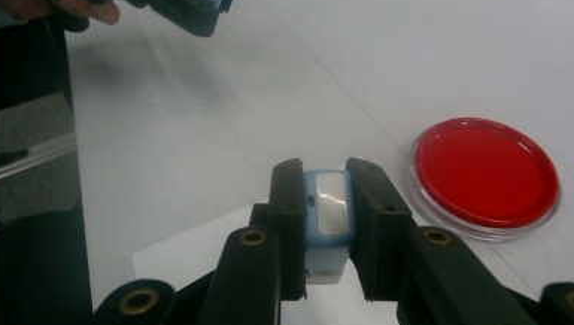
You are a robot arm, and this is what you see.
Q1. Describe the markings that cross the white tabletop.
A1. Thin, faint straight lines run across it.

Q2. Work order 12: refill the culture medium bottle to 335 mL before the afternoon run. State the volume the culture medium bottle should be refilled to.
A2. The bottle should be refilled to 335 mL.

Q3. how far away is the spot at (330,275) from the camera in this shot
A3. 10 cm

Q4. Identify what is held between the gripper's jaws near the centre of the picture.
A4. It is a small pale blue and white block-like object.

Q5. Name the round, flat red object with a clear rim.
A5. A shallow dish

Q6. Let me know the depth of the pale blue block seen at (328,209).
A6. 9 cm

